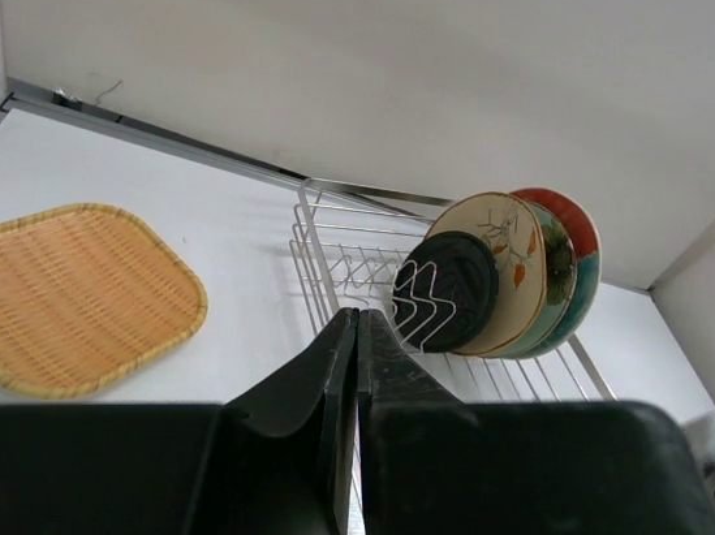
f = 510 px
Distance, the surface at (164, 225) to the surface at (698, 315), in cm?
94.4 centimeters.
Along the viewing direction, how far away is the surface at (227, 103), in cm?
69.1 centimeters.
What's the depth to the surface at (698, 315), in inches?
36.8 inches.
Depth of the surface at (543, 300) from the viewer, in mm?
524 millimeters.
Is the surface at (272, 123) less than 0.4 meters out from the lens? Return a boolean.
False
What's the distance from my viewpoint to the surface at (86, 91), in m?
0.667 meters.
